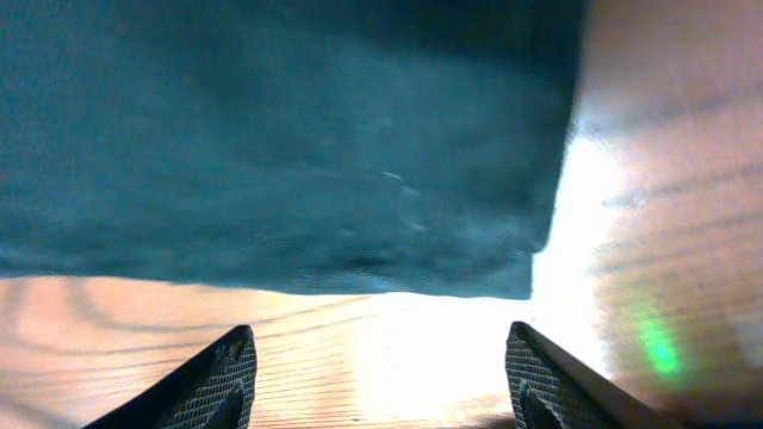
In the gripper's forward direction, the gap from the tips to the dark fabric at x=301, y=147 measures 3.9 centimeters.
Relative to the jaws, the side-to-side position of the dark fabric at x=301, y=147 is 2.3 centimeters left.
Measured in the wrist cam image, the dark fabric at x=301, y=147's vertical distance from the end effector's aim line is 4.2 centimeters up.
